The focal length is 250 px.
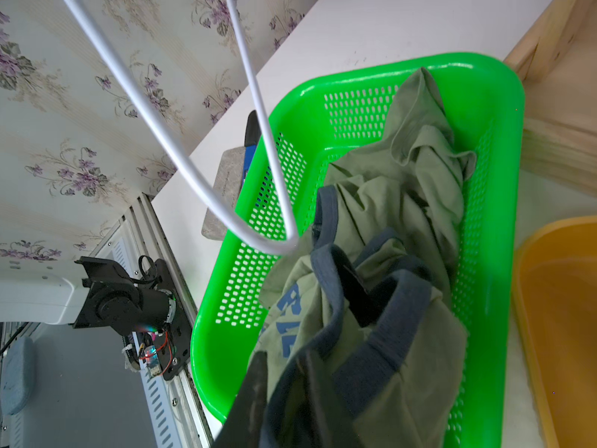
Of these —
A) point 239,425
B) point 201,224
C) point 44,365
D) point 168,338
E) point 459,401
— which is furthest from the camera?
point 44,365

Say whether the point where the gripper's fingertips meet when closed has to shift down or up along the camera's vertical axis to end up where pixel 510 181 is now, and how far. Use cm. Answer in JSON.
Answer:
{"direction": "up", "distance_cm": 8.1}

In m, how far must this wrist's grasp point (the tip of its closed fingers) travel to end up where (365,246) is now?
0.17

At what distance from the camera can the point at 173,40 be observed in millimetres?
483

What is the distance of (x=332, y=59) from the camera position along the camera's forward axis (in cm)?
47.7

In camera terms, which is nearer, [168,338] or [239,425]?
[239,425]

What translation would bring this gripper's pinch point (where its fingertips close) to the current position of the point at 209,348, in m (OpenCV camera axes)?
(-0.093, 0.077, 0.174)

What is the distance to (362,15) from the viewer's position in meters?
0.48

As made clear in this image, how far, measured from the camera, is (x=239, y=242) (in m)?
0.30

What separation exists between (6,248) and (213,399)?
1.986 ft

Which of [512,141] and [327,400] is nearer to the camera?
[327,400]

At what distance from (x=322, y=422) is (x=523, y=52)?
0.38 metres

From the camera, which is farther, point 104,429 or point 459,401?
point 104,429

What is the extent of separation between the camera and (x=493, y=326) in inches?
6.88

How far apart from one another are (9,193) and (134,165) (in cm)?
22.0

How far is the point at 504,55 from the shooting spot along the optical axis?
13.46 inches

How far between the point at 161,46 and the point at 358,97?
417mm

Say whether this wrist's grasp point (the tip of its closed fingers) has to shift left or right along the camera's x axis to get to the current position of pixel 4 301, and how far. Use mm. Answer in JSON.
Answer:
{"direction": "left", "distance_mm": 294}

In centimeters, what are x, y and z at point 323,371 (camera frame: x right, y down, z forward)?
(0.8, 4.5, 8.3)

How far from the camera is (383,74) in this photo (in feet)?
0.96

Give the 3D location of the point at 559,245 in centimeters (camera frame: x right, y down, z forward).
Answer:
(21.9, 1.7, 22.6)

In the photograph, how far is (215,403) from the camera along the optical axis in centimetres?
23.5

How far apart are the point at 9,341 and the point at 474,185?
43.10 inches

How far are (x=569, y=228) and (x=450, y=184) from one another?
3.41 inches

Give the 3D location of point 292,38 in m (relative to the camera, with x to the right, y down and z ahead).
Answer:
(-0.016, -0.383, 0.554)

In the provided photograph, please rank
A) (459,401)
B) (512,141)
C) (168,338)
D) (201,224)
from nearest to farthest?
(459,401), (512,141), (168,338), (201,224)

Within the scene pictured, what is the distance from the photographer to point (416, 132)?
0.923 feet
